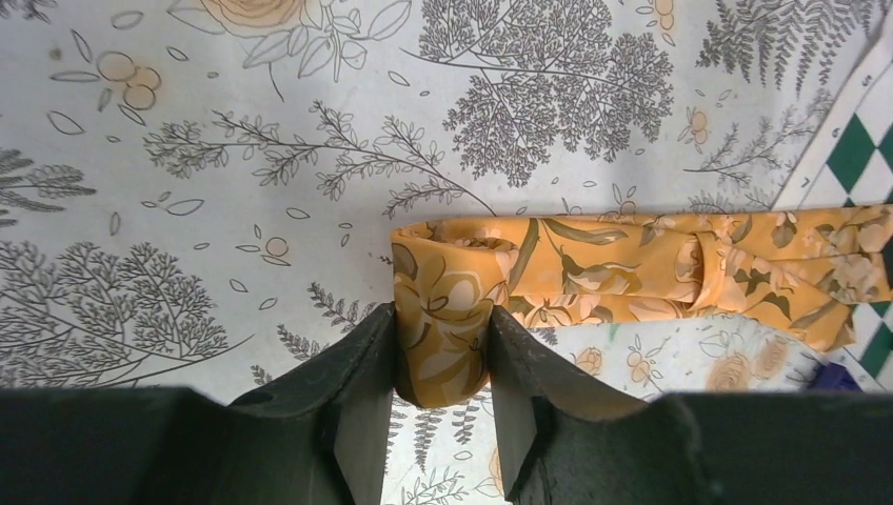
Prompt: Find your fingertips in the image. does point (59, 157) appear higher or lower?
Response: Higher.

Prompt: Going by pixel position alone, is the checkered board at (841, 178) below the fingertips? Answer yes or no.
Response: No.

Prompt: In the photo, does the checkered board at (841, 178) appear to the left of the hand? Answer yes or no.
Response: No.

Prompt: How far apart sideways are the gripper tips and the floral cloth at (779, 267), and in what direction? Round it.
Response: Right by 8 inches.

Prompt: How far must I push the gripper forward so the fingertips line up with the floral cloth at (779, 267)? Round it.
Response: Approximately 3 inches.

